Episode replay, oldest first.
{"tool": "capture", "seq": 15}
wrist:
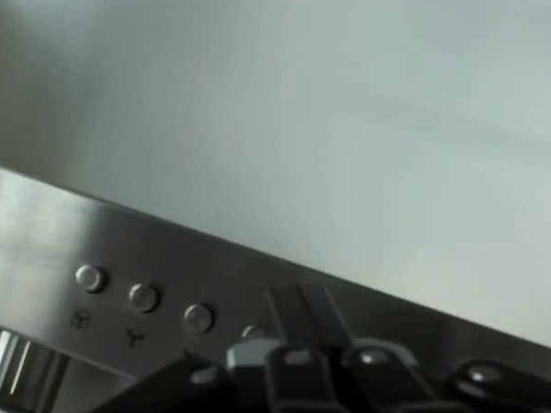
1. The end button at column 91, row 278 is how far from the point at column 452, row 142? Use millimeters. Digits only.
549
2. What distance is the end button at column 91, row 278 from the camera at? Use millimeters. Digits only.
196
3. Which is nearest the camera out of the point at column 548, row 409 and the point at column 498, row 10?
point at column 548, row 409
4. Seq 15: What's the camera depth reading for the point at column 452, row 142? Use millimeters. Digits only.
691
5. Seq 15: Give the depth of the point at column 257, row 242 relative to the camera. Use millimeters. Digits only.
681
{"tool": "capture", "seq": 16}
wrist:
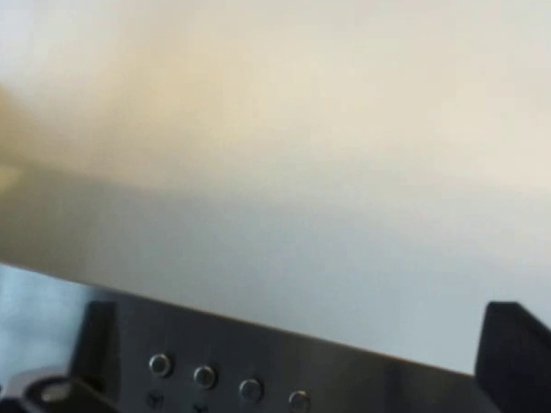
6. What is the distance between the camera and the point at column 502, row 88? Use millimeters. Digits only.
782
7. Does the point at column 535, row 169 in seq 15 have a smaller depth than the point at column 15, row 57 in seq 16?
yes
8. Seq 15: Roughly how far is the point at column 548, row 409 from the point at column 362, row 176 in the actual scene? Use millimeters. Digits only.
578
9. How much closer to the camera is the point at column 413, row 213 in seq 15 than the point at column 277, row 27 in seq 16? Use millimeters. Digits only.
143
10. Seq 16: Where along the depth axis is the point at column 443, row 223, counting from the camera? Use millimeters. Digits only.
744
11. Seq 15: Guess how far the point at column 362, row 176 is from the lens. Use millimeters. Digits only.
689
